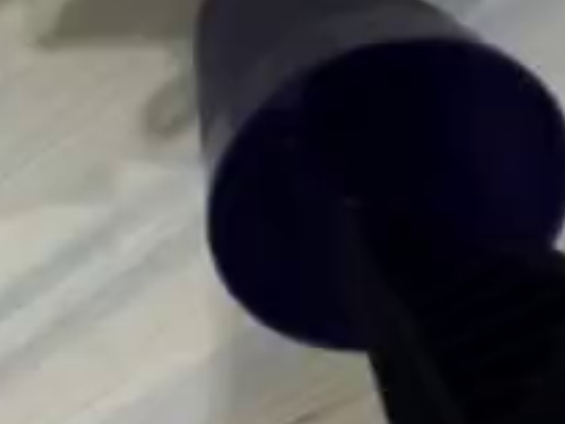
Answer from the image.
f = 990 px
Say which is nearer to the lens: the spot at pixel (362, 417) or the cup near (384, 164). The cup near (384, 164)
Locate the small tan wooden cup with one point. No small tan wooden cup in view
